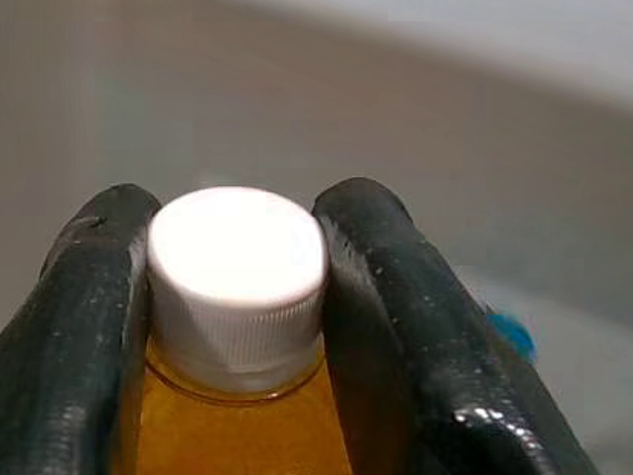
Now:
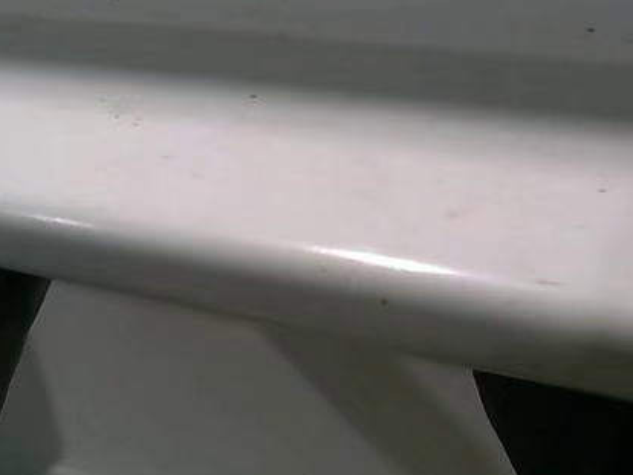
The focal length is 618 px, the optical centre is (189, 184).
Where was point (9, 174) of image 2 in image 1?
out of view
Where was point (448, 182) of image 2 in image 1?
out of view
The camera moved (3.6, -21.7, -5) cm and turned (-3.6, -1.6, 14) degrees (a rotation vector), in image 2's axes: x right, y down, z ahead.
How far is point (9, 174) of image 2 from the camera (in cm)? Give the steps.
Match in image 1: out of view, so can't triangulate
Estimated depth: about 7.0 cm
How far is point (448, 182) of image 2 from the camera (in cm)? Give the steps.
Match in image 1: out of view, so can't triangulate
Estimated depth: about 6.7 cm
